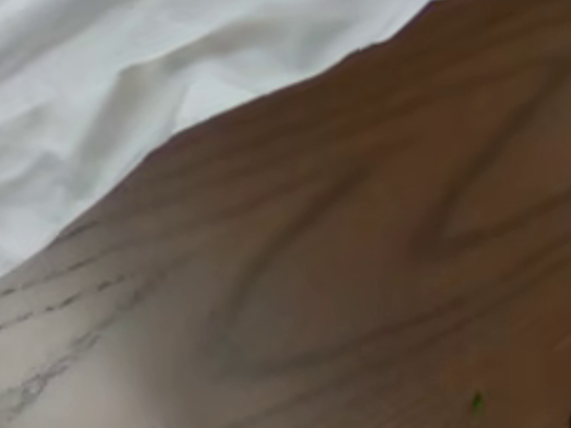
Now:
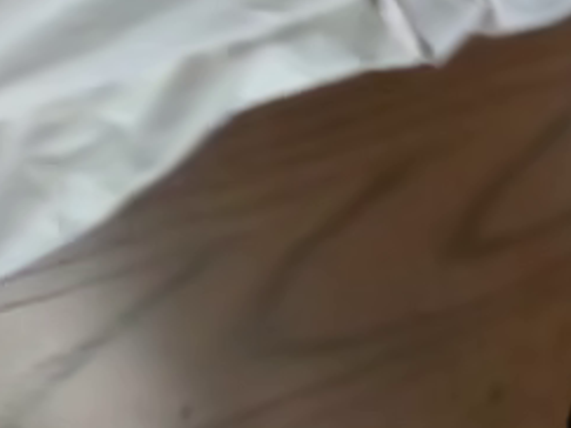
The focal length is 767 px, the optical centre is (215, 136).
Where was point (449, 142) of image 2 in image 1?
[407, 142]
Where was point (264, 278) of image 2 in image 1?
[222, 296]
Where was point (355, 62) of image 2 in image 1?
[293, 74]
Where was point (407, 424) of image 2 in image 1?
out of view
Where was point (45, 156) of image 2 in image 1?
out of view
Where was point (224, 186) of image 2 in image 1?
[171, 206]
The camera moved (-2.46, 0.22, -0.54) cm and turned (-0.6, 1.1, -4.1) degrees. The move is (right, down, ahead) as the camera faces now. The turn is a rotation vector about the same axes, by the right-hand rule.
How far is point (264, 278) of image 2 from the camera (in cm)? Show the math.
In image 1: (222, 296)
Lens distortion: small
With the camera's turn undone = (222, 296) rotated by (0.6, -1.1, 4.1) degrees = (196, 287)
Shift in x = 196 - 264 = -68 px
Pixels from centre = 196 - 215 = -19 px
Depth = (focal length · move right - pixels from centre · move ahead) / shift = (767 · (-2.46) - (-19) · (-0.54)) / (-68) = (-1886.82 - 10.26) / (-68) = -1897.08 / (-68) = 27.9 cm
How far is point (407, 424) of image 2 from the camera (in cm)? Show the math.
In image 1: out of view, so can't triangulate
Depth ≈ 32.7 cm
